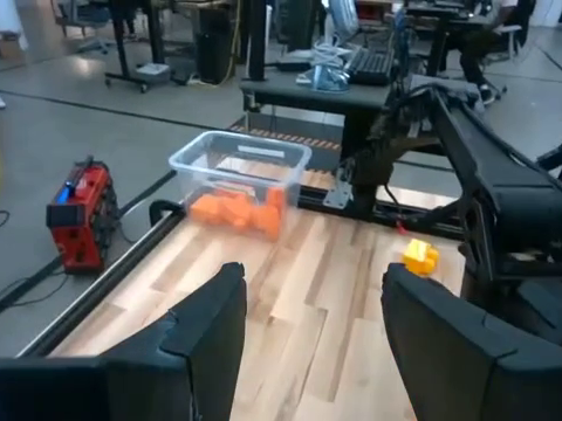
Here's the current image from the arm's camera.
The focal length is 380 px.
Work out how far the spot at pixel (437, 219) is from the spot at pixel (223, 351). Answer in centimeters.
79
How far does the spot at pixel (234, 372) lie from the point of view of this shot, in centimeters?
9
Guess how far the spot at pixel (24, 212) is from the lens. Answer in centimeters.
228
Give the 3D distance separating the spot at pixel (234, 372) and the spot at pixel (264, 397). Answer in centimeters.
46
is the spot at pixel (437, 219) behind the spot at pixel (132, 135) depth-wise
Nope
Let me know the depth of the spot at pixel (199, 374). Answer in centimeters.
6
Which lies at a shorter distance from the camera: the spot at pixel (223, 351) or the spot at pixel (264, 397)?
spot at pixel (223, 351)
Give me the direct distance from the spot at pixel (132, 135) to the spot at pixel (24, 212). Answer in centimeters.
124
